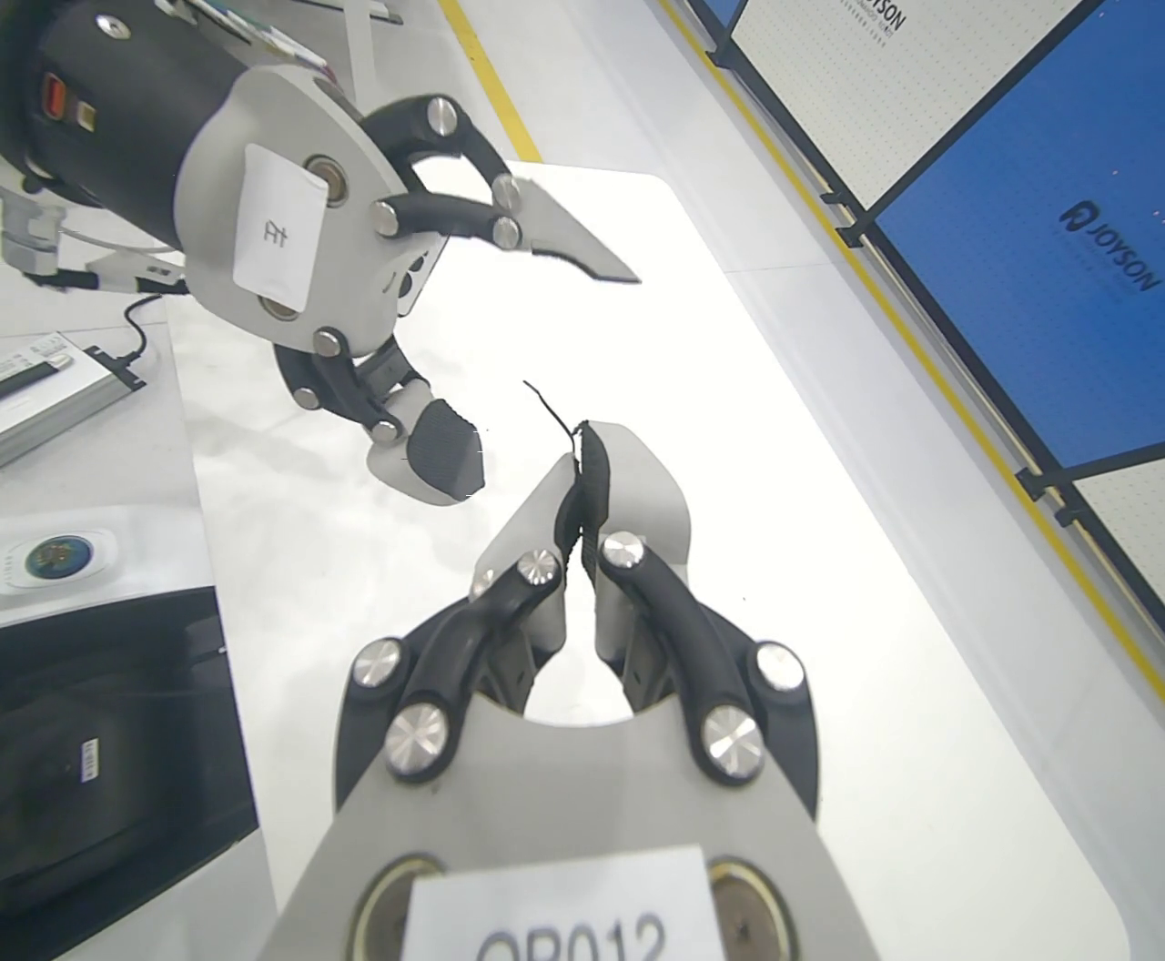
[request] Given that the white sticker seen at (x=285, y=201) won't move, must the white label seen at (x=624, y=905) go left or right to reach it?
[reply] left
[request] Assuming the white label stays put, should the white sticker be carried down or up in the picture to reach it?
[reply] down
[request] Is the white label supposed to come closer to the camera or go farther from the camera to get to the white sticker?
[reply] farther
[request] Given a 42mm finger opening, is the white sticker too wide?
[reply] no
